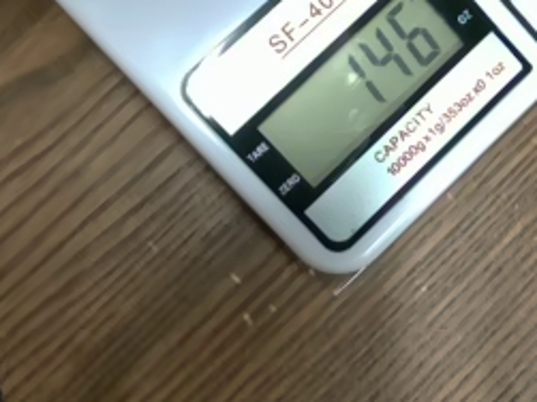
Input: I'm about to grab the display. How wide is it?
Output: 2.0 cm.
Input: Please estimate the real-world length of the display, taking its longest visible dimension.
Output: 5.1 cm.
Input: Give me the range from the camera to the display.
Output: 16.8 cm.
